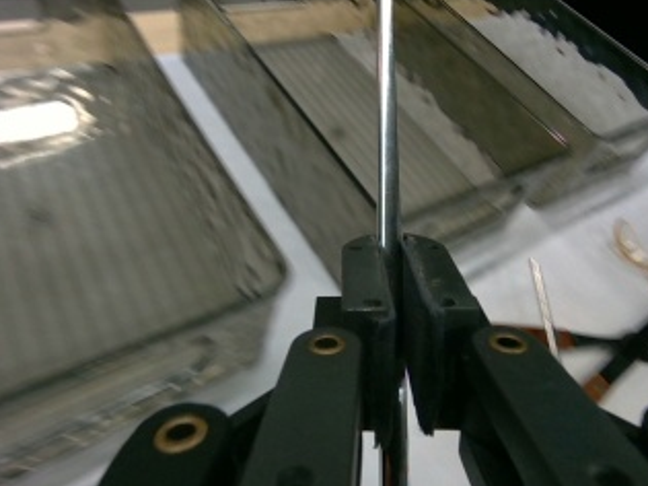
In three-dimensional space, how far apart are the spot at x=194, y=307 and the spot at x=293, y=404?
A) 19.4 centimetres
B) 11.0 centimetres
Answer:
A
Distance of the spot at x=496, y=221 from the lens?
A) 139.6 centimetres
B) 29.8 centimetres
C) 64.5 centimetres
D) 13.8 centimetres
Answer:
B
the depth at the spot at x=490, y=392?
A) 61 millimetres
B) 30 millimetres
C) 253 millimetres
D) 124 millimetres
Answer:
A
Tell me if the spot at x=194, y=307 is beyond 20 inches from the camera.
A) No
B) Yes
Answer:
A
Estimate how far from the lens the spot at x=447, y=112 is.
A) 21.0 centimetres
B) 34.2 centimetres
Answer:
B
